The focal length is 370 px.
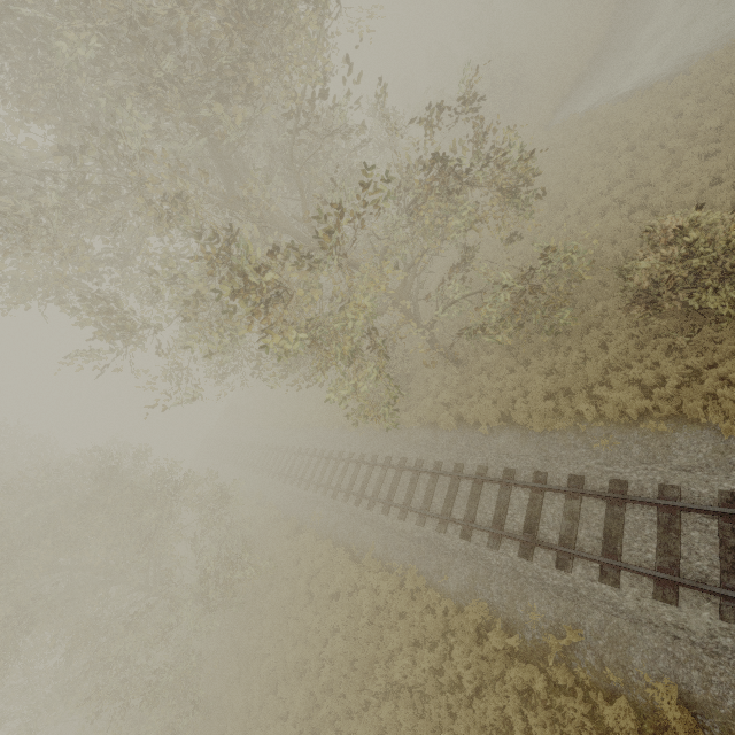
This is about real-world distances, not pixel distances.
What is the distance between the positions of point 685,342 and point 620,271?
264cm

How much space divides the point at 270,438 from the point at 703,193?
2855cm

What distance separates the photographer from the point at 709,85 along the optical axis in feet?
48.5

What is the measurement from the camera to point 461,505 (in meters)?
12.6

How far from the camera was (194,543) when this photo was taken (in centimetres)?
1834

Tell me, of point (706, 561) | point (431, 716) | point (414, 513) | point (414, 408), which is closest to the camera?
point (706, 561)

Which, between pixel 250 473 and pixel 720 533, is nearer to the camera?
pixel 720 533

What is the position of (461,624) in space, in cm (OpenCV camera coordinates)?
(276, 757, 1084)

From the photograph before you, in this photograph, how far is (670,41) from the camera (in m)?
19.4

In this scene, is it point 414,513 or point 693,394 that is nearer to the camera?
point 693,394

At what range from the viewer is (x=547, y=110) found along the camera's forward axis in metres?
25.0

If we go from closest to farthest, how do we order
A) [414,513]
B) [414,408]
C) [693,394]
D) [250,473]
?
[693,394]
[414,513]
[414,408]
[250,473]

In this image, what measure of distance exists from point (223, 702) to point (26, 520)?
38.6ft

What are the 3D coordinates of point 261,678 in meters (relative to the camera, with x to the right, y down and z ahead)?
(-4.47, 13.07, 15.46)

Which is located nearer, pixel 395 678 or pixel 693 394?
pixel 693 394

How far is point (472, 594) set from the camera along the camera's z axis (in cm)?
1087

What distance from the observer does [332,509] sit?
18.2m

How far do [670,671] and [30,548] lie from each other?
20.2 metres

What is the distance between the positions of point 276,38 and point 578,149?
17033 mm

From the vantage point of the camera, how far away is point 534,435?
39.8 ft

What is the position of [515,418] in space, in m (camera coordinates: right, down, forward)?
(5.20, 1.80, 12.94)

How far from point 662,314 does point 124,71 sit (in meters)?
15.9

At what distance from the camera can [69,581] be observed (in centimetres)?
1823
